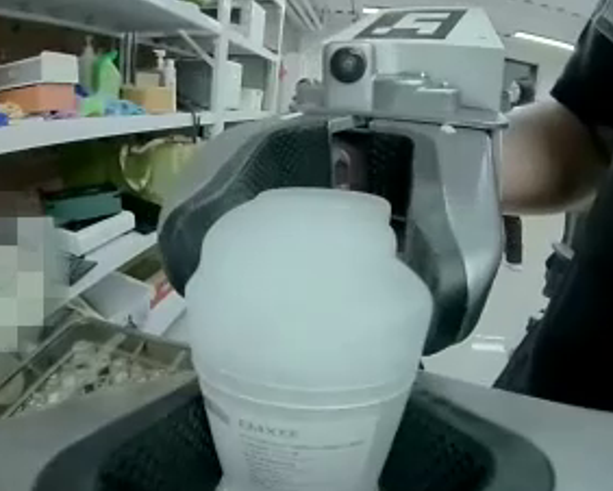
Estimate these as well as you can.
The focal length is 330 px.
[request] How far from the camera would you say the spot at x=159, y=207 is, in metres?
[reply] 1.281 metres
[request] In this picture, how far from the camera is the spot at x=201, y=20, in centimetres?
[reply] 110.7 centimetres
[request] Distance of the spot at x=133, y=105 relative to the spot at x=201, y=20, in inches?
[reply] 19.4 inches
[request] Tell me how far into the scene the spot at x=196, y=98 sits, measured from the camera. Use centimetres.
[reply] 153.3 centimetres
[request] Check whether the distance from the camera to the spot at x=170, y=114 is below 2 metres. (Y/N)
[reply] Y
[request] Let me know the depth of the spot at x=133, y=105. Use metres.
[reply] 0.953 metres
